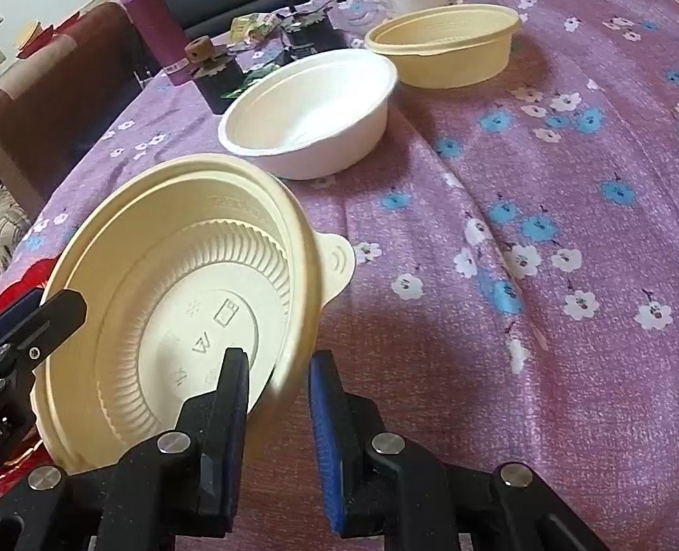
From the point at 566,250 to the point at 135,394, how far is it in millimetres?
240

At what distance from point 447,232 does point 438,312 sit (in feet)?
0.180

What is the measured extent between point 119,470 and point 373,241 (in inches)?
8.82

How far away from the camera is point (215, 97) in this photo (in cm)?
45.7

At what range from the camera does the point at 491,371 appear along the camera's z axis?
19.6 cm

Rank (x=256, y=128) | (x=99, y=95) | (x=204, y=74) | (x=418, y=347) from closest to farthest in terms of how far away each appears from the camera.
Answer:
(x=418, y=347), (x=256, y=128), (x=204, y=74), (x=99, y=95)

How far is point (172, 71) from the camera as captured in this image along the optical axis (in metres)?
0.600

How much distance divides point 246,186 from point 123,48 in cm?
193.3

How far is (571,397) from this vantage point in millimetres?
169

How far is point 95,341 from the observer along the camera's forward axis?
0.596ft

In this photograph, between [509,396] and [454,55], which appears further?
[454,55]

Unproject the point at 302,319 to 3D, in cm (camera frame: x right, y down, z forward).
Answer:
(-1.0, 1.3, 12.1)

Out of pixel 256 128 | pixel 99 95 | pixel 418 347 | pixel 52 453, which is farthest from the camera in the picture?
pixel 99 95

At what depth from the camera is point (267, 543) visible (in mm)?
171

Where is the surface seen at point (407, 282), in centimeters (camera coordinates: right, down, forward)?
(4.0, 0.4, 24.4)

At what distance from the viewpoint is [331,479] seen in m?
0.075

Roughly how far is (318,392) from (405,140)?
0.241 metres

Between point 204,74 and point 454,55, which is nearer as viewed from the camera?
point 454,55

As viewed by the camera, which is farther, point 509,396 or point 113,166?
point 113,166

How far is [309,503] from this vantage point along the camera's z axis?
181mm

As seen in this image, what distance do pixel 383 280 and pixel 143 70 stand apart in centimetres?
174.3

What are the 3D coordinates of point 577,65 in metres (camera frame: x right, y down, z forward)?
(0.219, -0.177, 0.300)

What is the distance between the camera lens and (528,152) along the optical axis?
0.889ft
